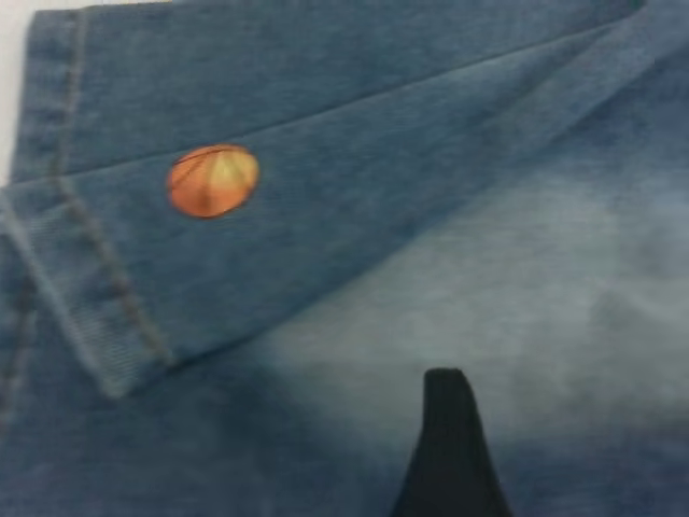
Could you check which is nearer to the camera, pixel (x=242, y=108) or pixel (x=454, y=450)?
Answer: pixel (x=454, y=450)
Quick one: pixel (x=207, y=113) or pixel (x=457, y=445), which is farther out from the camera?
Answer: Pixel (x=207, y=113) is the farther one.
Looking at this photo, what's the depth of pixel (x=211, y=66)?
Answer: 0.227 m.
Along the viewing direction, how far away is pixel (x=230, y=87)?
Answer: Maybe 0.225 m.
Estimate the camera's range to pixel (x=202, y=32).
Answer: That's 0.231 m.
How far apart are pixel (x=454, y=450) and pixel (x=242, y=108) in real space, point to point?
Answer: I'd say 0.158 m.
